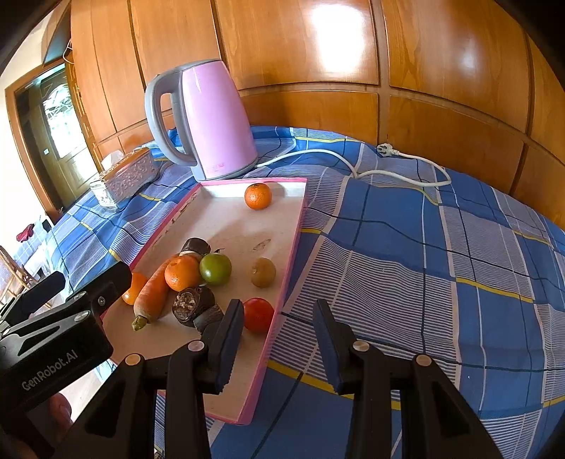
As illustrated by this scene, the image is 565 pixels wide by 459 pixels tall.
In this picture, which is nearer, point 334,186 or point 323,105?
point 334,186

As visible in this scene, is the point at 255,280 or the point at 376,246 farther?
the point at 376,246

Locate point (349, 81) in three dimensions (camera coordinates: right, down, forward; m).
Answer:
(0.151, -0.345, 0.340)

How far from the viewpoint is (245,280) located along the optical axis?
8.59 inches

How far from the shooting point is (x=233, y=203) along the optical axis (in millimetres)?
323

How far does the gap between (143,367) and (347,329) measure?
0.287 ft

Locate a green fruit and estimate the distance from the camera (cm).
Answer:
[215,269], 20.3 cm

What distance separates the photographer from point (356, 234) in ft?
0.831

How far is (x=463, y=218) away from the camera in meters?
0.247

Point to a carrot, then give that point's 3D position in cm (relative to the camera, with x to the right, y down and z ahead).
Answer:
(152, 293), at (-12.6, 4.7, 18.9)

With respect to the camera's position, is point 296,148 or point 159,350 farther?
point 296,148

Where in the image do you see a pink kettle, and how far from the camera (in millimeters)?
[208,120], 310 millimeters

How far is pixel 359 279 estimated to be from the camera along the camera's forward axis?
207 millimetres

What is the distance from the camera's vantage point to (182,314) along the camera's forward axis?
0.577 feet

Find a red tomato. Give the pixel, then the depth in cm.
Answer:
(258, 314), 16.7 cm

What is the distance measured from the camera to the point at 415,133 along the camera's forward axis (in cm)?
35.2

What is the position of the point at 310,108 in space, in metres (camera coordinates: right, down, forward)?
(0.075, -0.314, 0.423)

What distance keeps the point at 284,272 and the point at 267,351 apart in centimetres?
8.9

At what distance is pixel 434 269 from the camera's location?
20.2 cm

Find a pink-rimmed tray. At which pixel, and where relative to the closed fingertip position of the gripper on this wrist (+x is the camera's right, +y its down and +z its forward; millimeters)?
[229, 219], offset (-69, -74, 169)

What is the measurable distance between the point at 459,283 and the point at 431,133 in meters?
0.342

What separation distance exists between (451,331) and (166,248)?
0.346 metres

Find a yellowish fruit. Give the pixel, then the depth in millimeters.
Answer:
(263,272), 199 millimeters
